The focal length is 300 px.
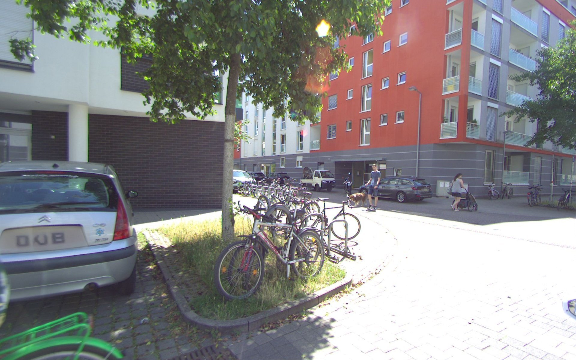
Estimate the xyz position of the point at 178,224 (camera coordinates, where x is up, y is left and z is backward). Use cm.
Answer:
(-91, 248, -654)

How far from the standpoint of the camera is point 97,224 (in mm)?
3046

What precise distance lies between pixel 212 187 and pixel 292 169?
82.5ft

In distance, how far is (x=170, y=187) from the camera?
34.1 ft

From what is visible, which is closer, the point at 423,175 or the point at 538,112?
the point at 538,112

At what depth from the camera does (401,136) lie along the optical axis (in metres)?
22.3

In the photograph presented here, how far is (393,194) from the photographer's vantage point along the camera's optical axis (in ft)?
56.7

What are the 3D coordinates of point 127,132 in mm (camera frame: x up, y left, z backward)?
(1595, 5493, -9944)

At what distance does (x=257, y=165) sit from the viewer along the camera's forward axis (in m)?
43.9

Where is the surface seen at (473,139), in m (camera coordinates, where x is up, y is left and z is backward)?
(2.72, -12.10, -19.46)

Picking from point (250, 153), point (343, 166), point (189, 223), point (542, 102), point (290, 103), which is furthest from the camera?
point (250, 153)

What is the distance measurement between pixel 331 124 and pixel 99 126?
901 inches

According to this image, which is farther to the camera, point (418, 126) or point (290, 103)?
point (418, 126)

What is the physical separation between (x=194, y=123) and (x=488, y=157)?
2063 centimetres

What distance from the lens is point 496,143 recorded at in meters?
21.1

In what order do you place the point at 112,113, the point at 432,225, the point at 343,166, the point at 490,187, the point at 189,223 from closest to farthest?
the point at 189,223, the point at 432,225, the point at 112,113, the point at 490,187, the point at 343,166

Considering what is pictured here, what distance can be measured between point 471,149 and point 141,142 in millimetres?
19692

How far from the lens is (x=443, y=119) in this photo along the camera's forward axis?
19.7 metres

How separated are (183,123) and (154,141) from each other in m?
1.14

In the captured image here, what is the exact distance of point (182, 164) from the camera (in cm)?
1042

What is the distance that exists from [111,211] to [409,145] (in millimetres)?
21552

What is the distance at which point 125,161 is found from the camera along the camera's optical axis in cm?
1000

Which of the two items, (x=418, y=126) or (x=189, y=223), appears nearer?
(x=189, y=223)
